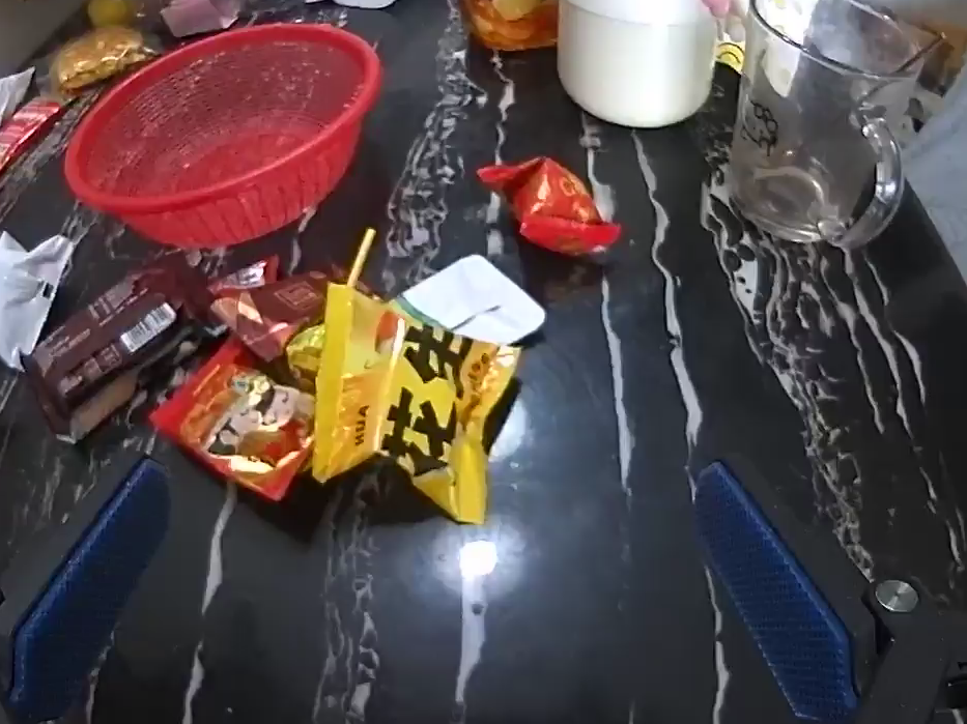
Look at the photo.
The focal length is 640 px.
If you're looking at the red packet located at x=559, y=215 in the image and want to look at the yellow packet located at x=408, y=394 next, which way do you shift your gaze, left or right?
Answer: Left
If the red packet located at x=559, y=215 slid into the yellow packet located at x=408, y=394, which way would the yellow packet located at x=408, y=394 get knocked from the camera's view, left or right?
Answer: Left
